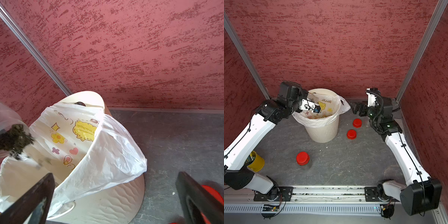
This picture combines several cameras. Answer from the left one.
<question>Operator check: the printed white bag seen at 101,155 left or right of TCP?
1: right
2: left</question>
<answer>2</answer>
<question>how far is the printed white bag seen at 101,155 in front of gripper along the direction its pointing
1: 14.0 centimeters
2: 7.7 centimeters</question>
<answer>2</answer>
